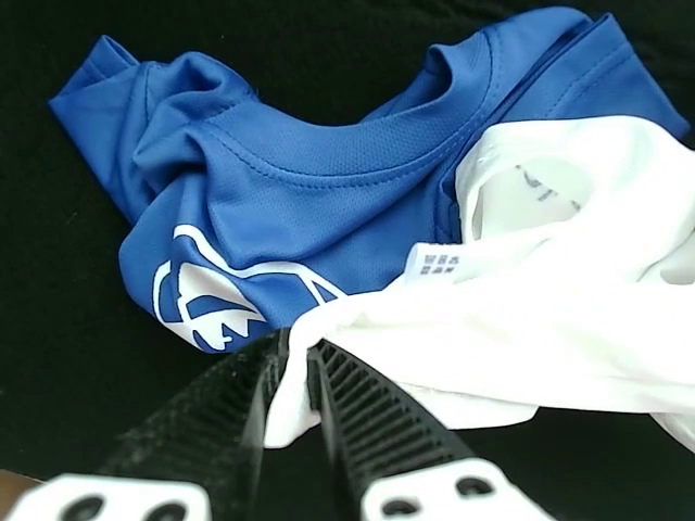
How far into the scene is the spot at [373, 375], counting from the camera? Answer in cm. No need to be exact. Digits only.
11
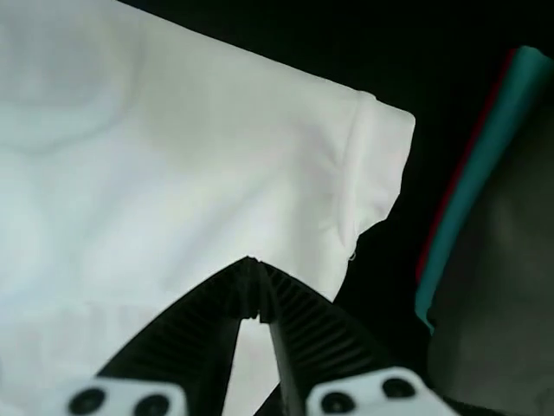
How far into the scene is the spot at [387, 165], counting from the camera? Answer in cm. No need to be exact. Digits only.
20
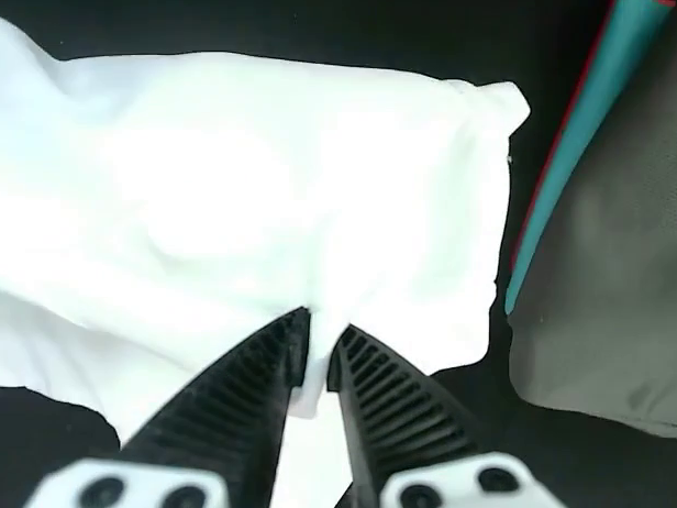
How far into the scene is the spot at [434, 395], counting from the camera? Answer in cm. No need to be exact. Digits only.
10
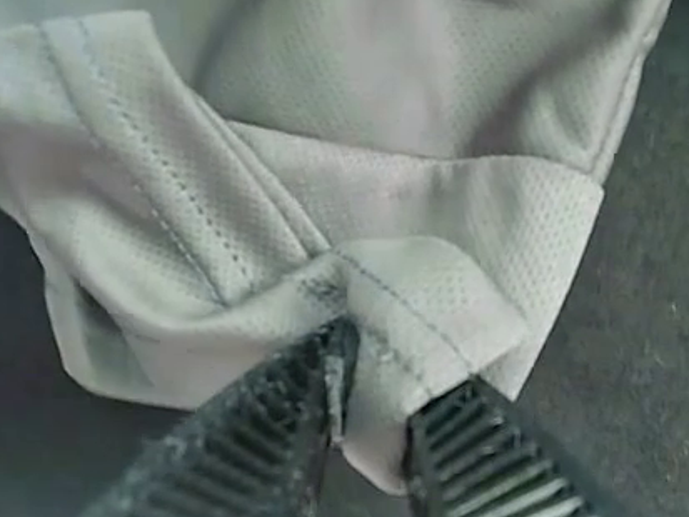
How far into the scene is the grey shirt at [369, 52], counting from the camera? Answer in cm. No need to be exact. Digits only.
16
